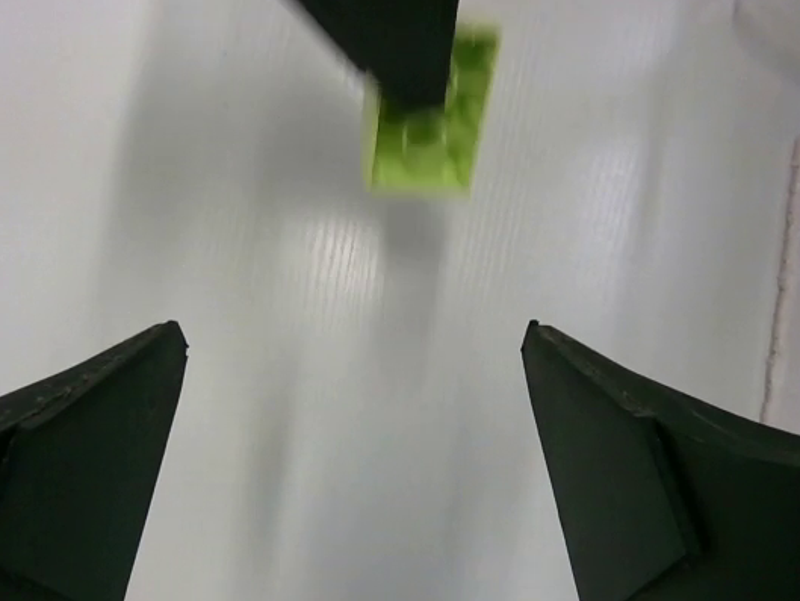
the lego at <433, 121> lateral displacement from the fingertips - 2 centimetres right
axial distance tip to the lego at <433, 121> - 6 centimetres
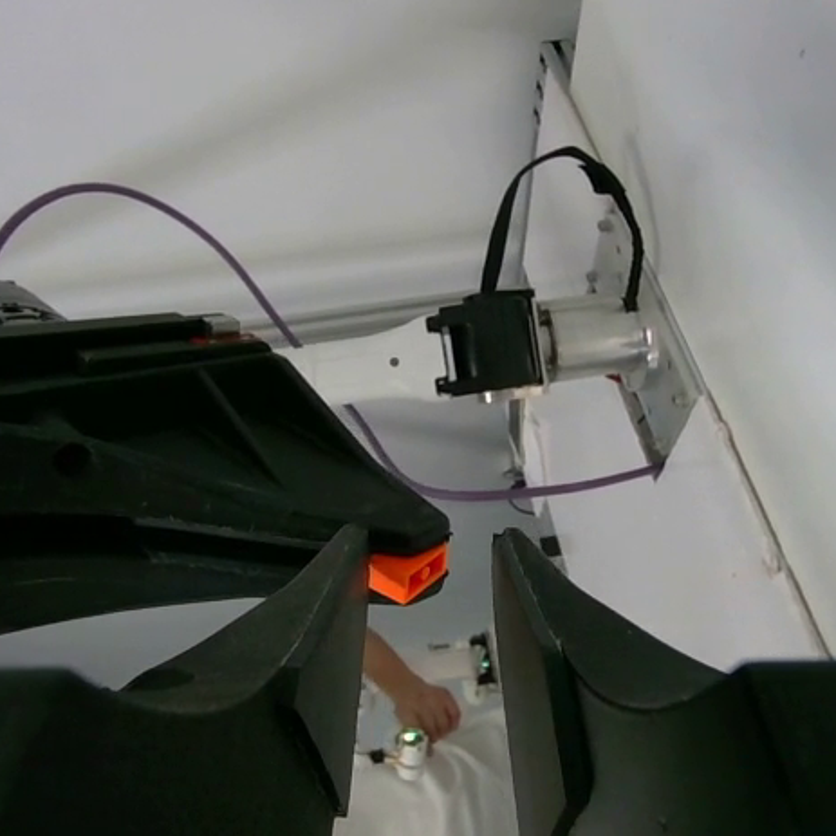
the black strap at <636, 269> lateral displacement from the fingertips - 15 centimetres right
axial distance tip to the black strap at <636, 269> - 35 centimetres
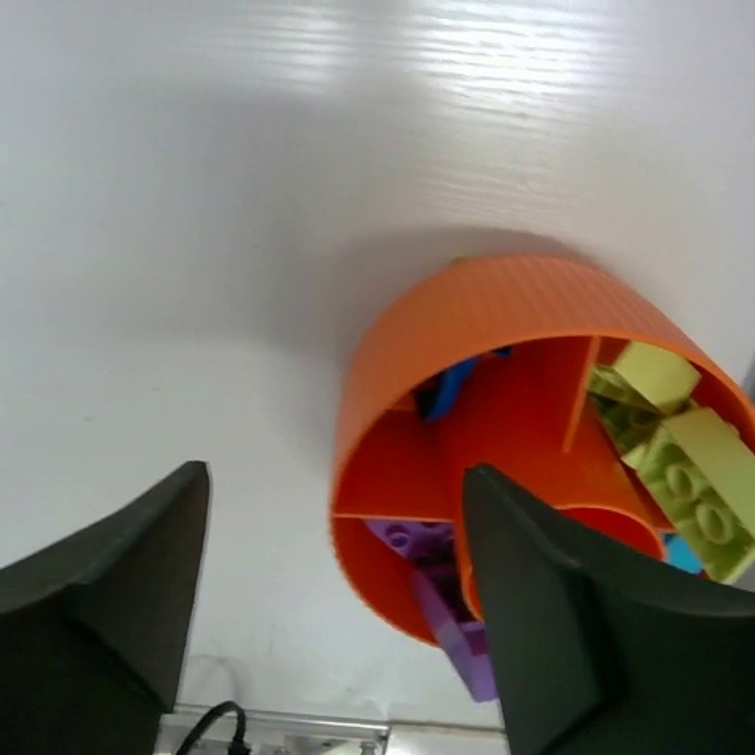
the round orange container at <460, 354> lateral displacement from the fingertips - 4 centimetres right
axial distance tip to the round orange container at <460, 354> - 4 centimetres
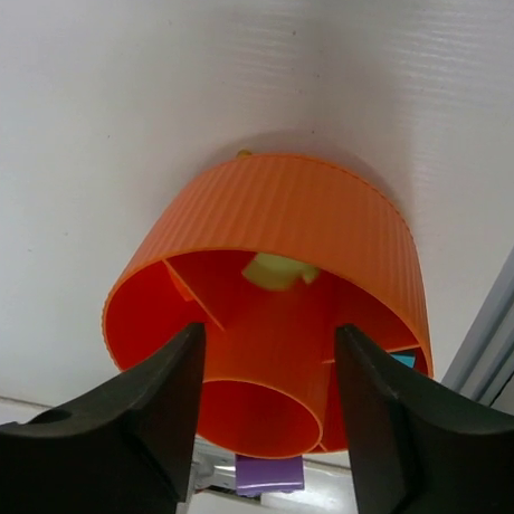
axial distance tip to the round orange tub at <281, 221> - 4 centimetres
